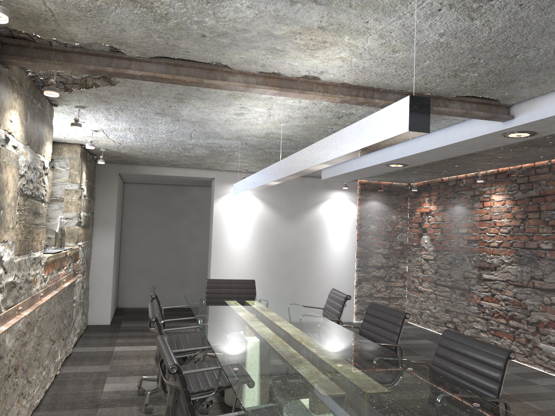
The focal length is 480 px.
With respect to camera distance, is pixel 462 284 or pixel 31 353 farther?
pixel 462 284

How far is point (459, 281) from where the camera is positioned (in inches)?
190

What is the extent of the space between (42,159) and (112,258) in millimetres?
3430

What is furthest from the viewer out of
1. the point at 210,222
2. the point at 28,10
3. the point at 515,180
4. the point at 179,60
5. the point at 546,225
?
the point at 210,222

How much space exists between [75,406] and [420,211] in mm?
4023

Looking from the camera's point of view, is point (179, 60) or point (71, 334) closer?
point (179, 60)

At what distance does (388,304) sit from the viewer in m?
6.20

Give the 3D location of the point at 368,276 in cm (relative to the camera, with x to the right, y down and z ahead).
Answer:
(129, 97, 682)

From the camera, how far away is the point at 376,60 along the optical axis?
2.32m

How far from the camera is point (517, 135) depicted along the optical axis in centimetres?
317

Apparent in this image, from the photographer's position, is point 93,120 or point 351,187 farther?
point 351,187

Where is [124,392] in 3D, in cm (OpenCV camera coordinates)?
(-120, 145, 376)

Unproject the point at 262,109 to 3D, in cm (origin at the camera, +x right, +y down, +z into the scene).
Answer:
(-10, -68, 332)

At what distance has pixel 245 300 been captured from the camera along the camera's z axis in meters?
4.13

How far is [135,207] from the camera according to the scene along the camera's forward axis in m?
7.78

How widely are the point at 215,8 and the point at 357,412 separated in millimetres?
1555

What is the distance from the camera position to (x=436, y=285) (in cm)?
522

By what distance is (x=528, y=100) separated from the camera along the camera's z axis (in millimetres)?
2871

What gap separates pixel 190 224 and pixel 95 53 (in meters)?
5.76

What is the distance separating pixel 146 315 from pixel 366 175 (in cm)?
385

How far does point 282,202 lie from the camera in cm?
701

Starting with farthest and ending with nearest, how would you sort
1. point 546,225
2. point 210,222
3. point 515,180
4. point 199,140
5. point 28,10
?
point 210,222 → point 199,140 → point 515,180 → point 546,225 → point 28,10

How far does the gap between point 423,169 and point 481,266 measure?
4.83ft
